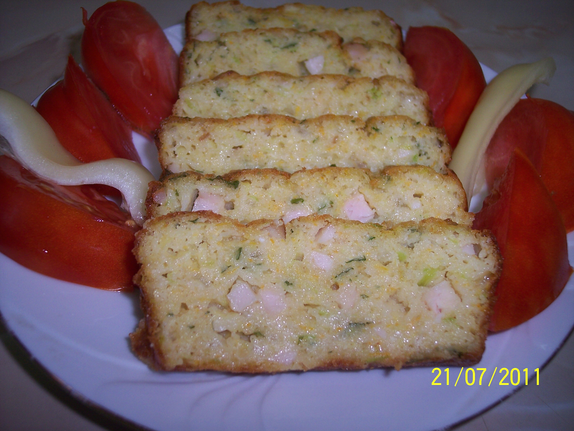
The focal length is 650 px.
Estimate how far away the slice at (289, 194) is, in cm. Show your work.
Opposite edges: (148, 192), (466, 196)
Actual size ≈ 11.8 cm
Apparent size = sqrt((466 - 148)^2 + (196 - 192)^2) = 318 px
Distance from the camera = focal length * actual size / apparent size = 650 * 11.8 / 318 = 24.1 cm
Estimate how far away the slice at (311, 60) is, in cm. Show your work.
Opposite edges: (179, 57), (402, 54)
Actual size ≈ 10.7 cm
Apparent size = sqrt((402 - 179)^2 + (57 - 54)^2) = 223 px
Distance from the camera = focal length * actual size / apparent size = 650 * 10.7 / 223 = 31.2 cm
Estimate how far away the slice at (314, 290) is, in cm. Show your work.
Opposite edges: (134, 283), (493, 294)
Actual size ≈ 12.2 cm
Apparent size = sqrt((493 - 134)^2 + (294 - 283)^2) = 359 px
Distance from the camera = focal length * actual size / apparent size = 650 * 12.2 / 359 = 22.1 cm
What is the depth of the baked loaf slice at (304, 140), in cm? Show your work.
Opposite edges: (157, 145), (448, 144)
Actual size ≈ 11.8 cm
Apparent size = sqrt((448 - 157)^2 + (145 - 144)^2) = 291 px
Distance from the camera = focal length * actual size / apparent size = 650 * 11.8 / 291 = 26.4 cm
